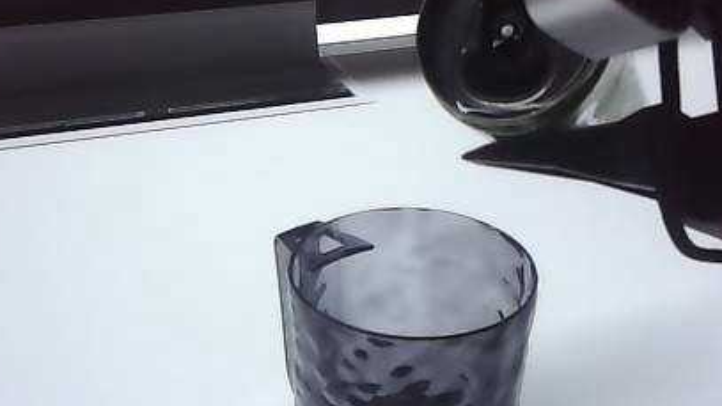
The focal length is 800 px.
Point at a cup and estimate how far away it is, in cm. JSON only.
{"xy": [405, 302], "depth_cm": 29.7}
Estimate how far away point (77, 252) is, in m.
0.443
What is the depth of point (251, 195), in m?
0.499
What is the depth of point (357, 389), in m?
0.230
